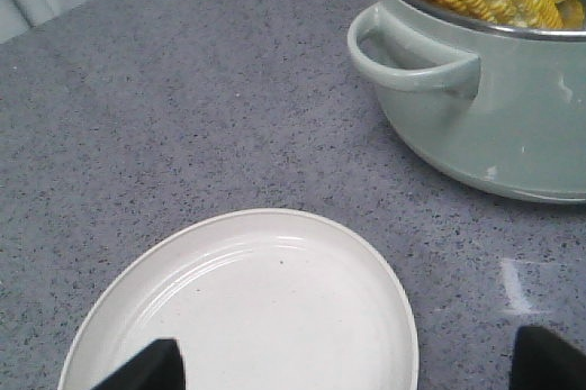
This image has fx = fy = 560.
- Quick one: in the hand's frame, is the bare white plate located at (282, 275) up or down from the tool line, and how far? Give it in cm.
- 8.2 centimetres down
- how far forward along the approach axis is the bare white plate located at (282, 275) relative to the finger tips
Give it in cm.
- ~20.8 centimetres
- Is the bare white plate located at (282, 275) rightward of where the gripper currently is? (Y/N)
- N
